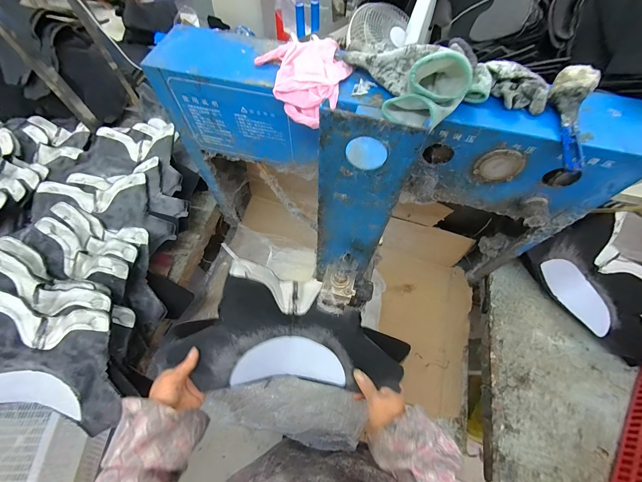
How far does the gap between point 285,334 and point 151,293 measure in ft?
0.96

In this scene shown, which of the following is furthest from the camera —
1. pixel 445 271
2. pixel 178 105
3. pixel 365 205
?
pixel 445 271

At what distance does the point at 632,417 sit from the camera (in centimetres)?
50.3

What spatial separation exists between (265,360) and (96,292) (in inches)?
12.56

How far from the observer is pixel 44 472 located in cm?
55.3

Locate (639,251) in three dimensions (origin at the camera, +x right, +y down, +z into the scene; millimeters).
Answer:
(800, 26, 688)

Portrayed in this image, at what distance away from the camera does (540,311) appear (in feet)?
1.99

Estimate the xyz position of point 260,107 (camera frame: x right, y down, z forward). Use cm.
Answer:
(-8.7, -19.2, 39.3)

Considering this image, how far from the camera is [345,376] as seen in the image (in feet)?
1.44

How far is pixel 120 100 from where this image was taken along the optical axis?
0.84 m

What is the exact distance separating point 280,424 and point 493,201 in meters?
0.58

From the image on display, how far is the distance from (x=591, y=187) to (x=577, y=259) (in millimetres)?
278

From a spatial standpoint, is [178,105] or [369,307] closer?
[178,105]

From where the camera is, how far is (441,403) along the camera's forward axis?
59.1 centimetres

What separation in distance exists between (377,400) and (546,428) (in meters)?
0.39

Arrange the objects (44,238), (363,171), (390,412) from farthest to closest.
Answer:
(44,238), (390,412), (363,171)

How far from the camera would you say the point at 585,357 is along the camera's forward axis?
56.5cm

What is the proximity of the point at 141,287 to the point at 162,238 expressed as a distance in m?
0.10

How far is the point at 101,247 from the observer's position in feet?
1.84

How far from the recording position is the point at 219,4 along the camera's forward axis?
0.82 m

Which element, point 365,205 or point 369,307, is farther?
point 369,307

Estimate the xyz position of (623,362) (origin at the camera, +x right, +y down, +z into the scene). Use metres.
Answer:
(0.609, 0.246, 0.552)

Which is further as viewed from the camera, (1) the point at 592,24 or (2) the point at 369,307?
(2) the point at 369,307
